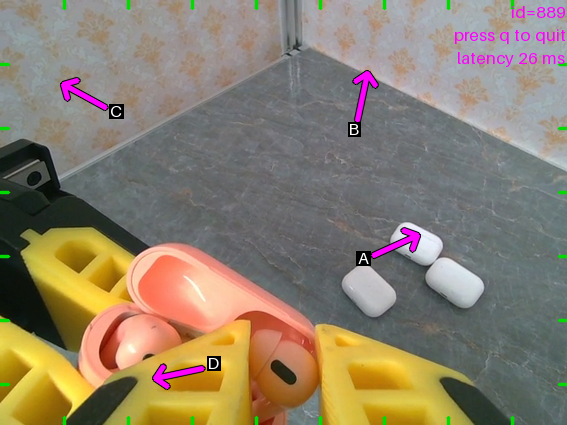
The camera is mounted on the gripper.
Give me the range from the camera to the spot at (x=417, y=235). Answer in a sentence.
I'd say 43.1 centimetres.
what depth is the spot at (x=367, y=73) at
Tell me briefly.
Looks like 70.5 centimetres.
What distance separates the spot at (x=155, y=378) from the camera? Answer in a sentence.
It's about 6.4 centimetres away.
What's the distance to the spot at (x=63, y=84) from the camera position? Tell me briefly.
About 56.3 centimetres.
